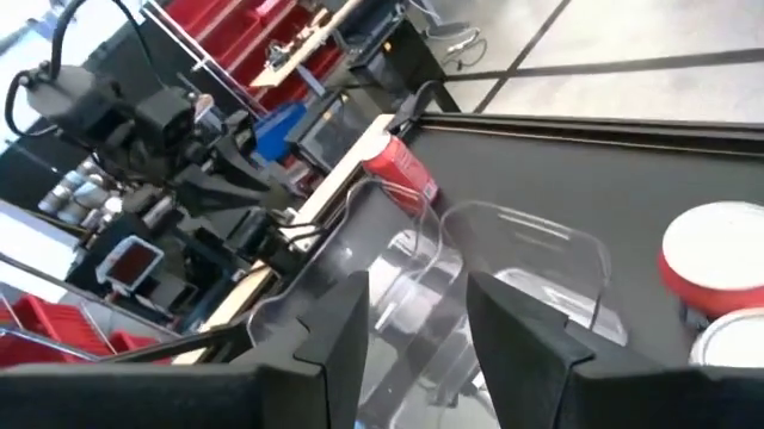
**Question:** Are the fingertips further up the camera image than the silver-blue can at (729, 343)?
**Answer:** Yes.

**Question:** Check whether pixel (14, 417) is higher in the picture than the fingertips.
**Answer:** No.

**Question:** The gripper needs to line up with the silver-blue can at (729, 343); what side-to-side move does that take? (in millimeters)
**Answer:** Right by 154mm.

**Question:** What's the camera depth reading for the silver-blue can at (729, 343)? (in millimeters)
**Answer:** Approx. 183mm.

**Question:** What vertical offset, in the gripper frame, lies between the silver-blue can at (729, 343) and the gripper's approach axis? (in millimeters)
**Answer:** Down by 65mm.

